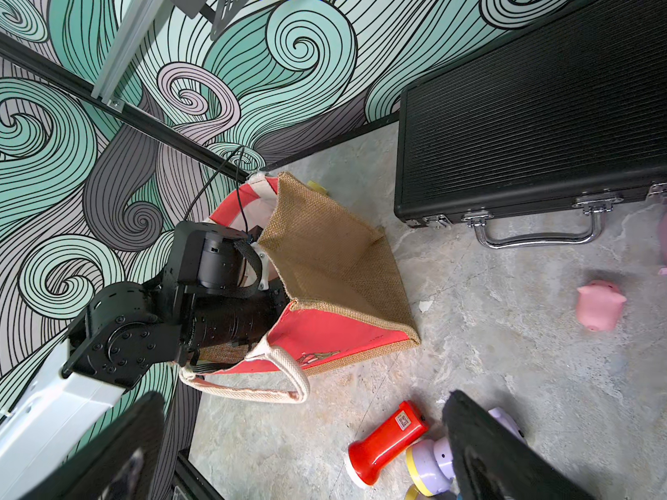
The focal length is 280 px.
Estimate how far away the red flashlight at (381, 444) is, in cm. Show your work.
True size ~ 12.4 cm
Edges: (349, 477), (417, 409)
Size in pixels = sqrt((417 - 349)**2 + (477 - 409)**2) = 96 px
Distance = focal length * true size / size in pixels = 280 * 12.4 / 96 = 36.2 cm
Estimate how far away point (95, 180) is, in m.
0.63
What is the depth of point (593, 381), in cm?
27.1
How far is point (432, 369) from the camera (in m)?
0.37
